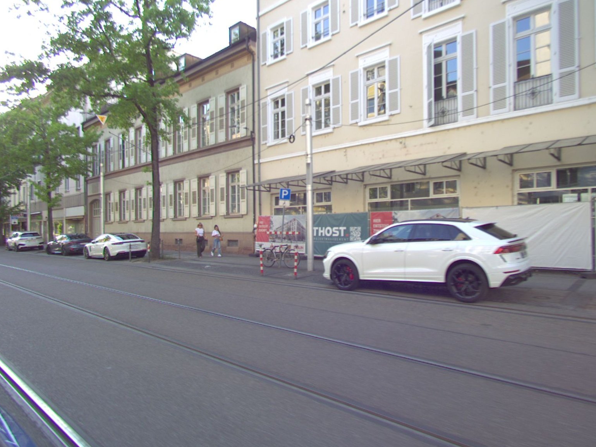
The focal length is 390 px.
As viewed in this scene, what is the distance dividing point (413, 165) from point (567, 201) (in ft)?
16.7

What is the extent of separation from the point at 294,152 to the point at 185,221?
10.1m

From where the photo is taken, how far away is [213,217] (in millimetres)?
22917

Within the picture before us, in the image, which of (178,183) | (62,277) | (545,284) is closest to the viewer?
(545,284)

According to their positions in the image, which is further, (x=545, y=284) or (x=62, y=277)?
(x=62, y=277)

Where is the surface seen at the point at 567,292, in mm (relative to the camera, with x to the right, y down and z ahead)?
(5852, 1460, 8257)

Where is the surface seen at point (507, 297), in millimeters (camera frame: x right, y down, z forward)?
(4243, 1459, 7711)

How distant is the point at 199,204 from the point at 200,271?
9.87m

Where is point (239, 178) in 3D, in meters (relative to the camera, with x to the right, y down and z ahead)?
(-3.18, -2.41, 21.23)

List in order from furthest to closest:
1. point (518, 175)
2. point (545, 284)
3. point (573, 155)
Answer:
point (518, 175) → point (573, 155) → point (545, 284)

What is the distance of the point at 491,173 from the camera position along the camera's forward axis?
490 inches

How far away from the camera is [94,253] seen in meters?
21.5

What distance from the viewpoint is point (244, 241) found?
825 inches

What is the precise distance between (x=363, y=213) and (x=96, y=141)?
25.7 meters

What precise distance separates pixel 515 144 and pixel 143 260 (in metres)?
17.1

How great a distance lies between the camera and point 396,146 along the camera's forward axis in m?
14.8

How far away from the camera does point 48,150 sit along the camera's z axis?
99.5 feet

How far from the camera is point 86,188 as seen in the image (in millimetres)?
36691

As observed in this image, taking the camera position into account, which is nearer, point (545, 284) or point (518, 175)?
point (545, 284)

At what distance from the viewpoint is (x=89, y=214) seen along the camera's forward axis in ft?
120

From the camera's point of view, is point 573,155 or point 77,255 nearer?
point 573,155

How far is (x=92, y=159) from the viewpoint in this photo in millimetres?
36055

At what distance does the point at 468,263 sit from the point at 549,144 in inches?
180
